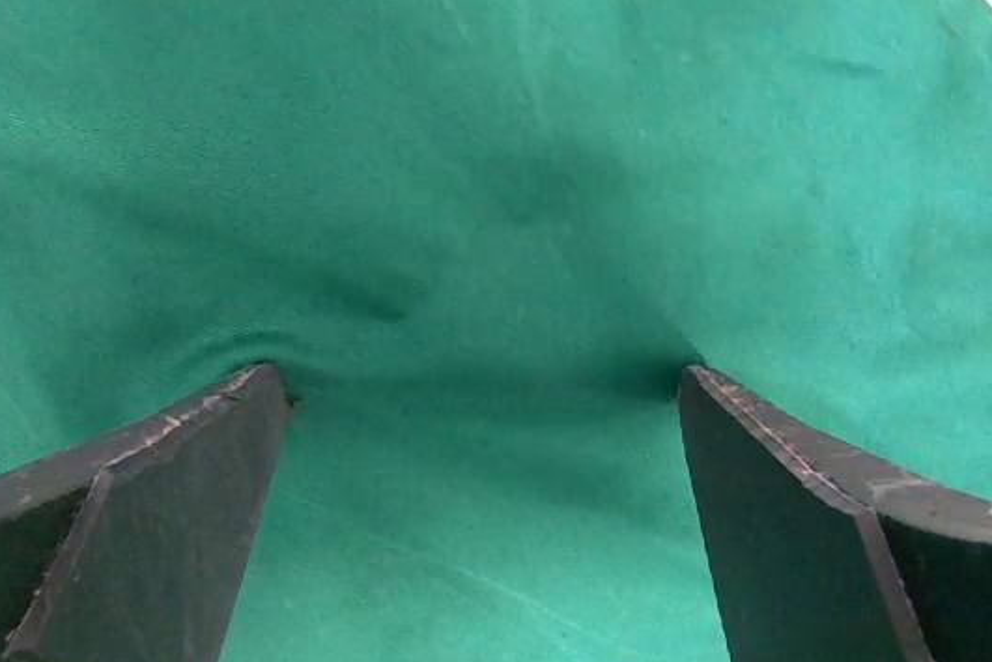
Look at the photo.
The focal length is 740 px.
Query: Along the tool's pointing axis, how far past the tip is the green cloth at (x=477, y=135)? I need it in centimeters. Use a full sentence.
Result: Along where the gripper points, the separation between its tips and the green cloth at (x=477, y=135) is 3.7 cm.
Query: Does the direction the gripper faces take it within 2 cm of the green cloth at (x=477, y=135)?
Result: No
